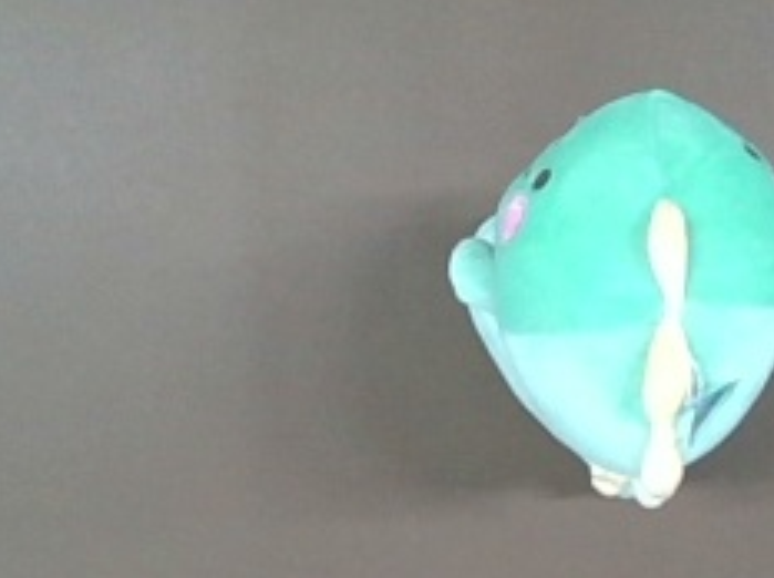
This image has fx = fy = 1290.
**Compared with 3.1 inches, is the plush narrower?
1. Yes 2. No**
2.

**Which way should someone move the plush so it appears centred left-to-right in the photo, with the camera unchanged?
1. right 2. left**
2.

